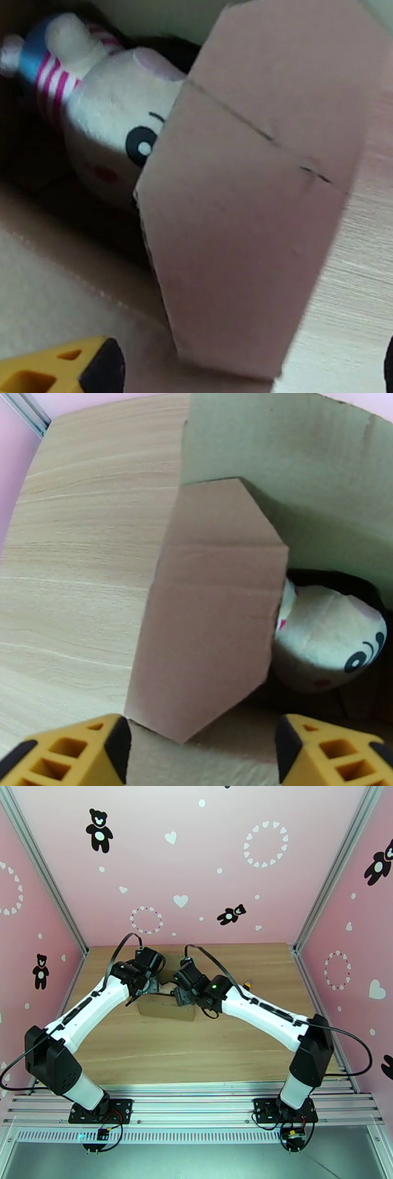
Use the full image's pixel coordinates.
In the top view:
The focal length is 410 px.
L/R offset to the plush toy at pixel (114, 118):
left by 7 cm
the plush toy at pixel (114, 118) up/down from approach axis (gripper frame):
up by 1 cm
